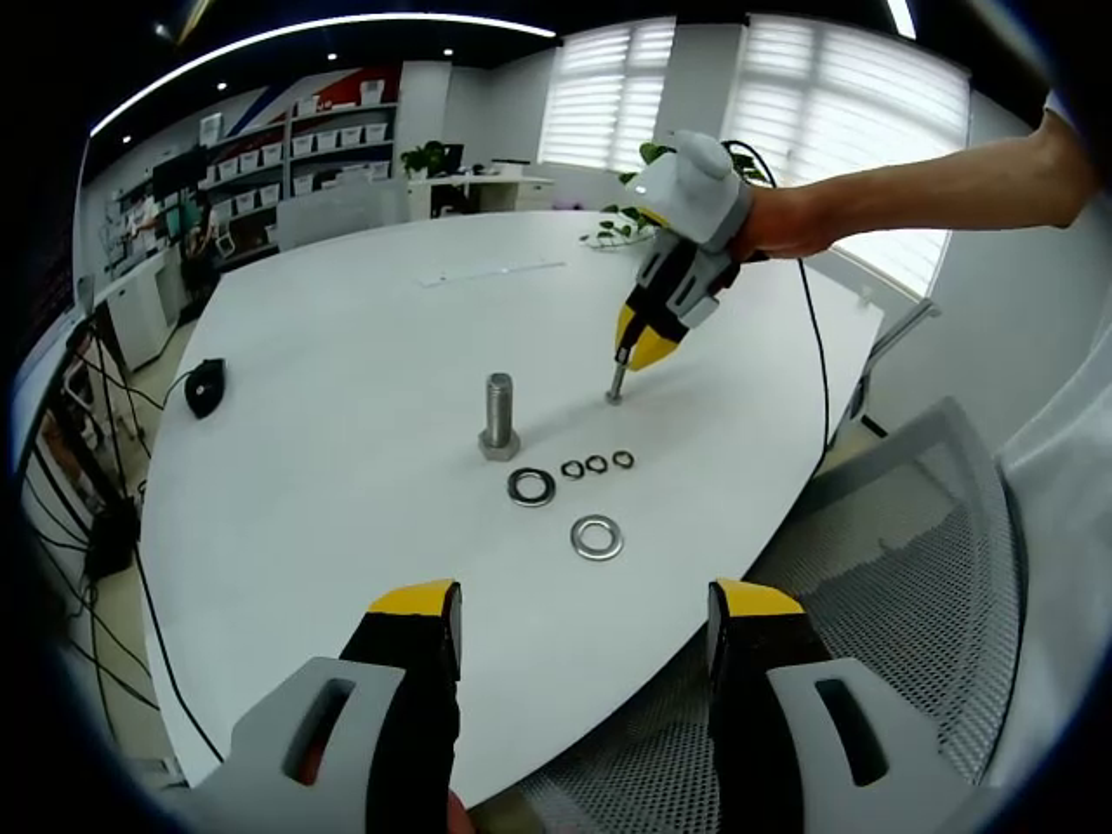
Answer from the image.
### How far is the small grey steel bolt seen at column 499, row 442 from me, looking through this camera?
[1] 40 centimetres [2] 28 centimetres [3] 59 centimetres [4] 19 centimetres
2

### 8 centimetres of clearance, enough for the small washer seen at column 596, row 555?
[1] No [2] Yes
2

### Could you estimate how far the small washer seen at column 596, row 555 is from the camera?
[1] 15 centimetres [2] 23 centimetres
2

